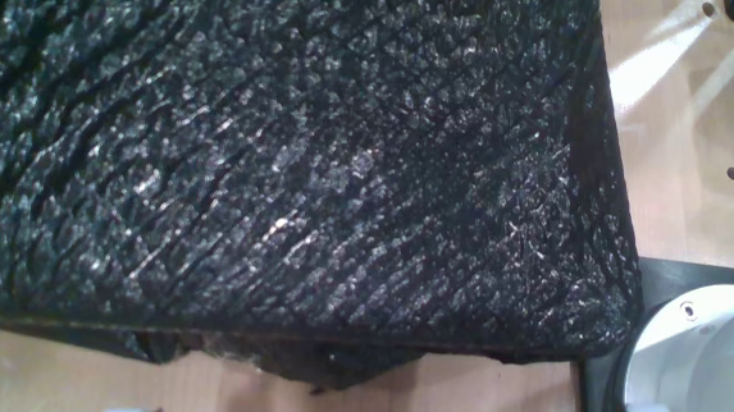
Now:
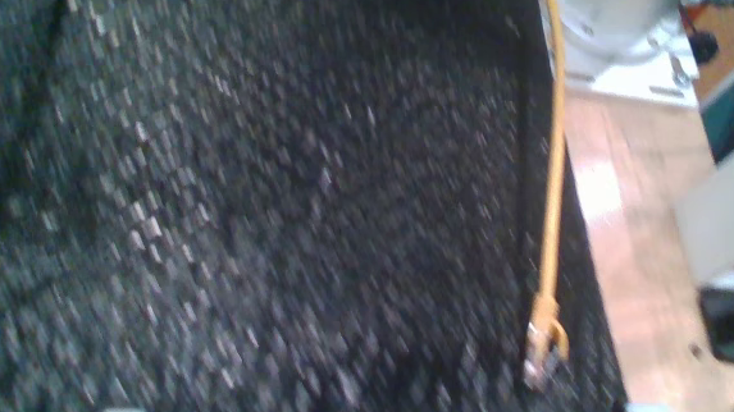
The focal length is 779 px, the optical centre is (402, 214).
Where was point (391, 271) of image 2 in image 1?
out of view
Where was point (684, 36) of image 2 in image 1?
out of view
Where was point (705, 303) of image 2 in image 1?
out of view
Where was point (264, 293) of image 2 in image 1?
out of view
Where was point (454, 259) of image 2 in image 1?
out of view
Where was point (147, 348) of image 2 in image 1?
out of view
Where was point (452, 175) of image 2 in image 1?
out of view
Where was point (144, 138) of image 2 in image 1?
out of view
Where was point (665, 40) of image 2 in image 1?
out of view
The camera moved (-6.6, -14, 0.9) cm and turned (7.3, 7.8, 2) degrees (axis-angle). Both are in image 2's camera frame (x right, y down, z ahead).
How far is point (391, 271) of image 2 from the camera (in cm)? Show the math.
Match in image 1: out of view, so can't triangulate
Depth by eye ≈ 31.6 cm
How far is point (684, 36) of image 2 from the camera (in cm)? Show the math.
Match in image 1: out of view, so can't triangulate
Depth by eye ≈ 59.2 cm
